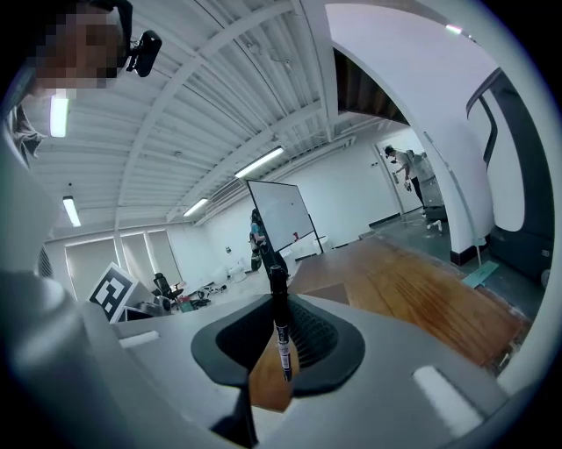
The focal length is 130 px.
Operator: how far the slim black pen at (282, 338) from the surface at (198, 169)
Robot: My estimate is 10.4 feet.
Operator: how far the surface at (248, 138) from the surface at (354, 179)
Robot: My estimate is 8.2 feet.
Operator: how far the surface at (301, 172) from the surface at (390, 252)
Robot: My estimate is 10.5 feet.
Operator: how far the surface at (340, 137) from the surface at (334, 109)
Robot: My estimate is 3.1 feet.
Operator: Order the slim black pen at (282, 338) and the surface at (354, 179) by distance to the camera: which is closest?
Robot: Closer: the slim black pen at (282, 338)
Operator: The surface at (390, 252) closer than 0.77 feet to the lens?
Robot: No.
